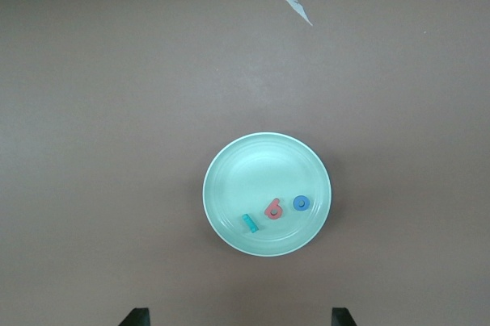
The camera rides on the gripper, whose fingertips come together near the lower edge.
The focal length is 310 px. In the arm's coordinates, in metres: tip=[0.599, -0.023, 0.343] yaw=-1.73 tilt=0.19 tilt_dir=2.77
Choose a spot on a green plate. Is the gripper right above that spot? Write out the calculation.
Green plate: pixel (261, 169)
Spot straight below the gripper: (263, 177)
Gap right in the image: about -0.001 m
Gap up in the image: about 0.014 m
Image right, in the arm's axes = (cos(yaw), sin(yaw)) = (cos(-1.73), sin(-1.73)) = (-0.159, -0.987)
Image up, in the arm's axes = (-sin(yaw), cos(yaw)) = (0.987, -0.159)
Move = gap right * image right + gap up * image up = -0.001 * (-0.159, -0.987) + 0.014 * (0.987, -0.159) = (0.014, -0.001) m
New position = tip + move = (0.599, -0.023) + (0.014, -0.001) = (0.613, -0.024) m
Distance to move = sqrt(0.014^2 + (-0.001)^2) = 0.014 m
Lined up (within 0.02 m)? 0.014 < 0.02, so yes
